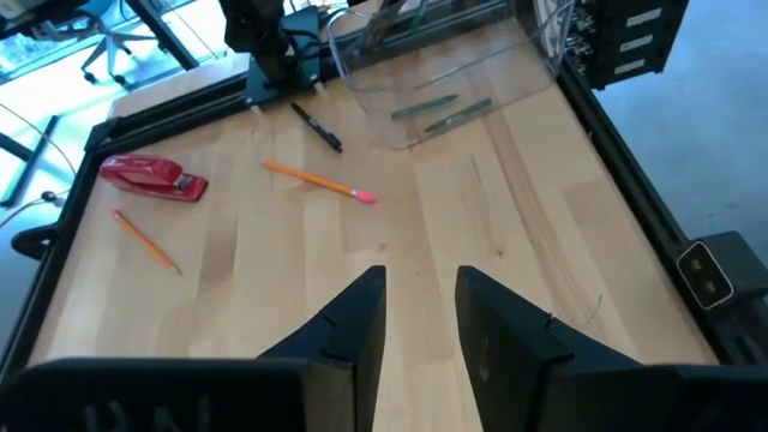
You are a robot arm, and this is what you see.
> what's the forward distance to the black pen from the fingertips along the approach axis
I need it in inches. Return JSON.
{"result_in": 16.9}
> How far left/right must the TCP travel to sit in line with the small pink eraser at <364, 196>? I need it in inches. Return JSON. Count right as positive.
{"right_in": -1.5}
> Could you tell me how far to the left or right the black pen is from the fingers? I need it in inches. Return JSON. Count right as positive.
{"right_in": -3.6}
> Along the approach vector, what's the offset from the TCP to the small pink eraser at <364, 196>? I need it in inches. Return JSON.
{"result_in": 13.4}
